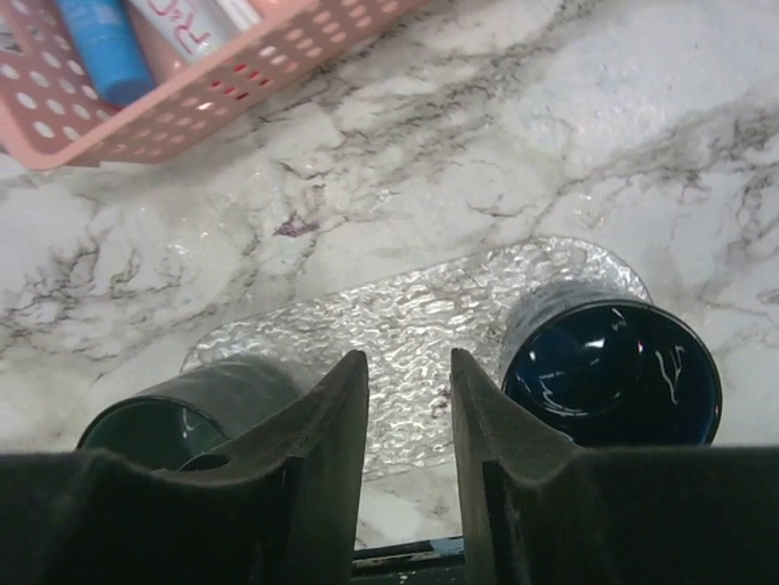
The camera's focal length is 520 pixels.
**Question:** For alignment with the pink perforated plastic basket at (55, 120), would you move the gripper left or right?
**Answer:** Left

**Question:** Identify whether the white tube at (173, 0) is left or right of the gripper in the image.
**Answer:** Left

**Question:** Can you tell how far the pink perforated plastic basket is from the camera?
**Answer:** 25.0cm

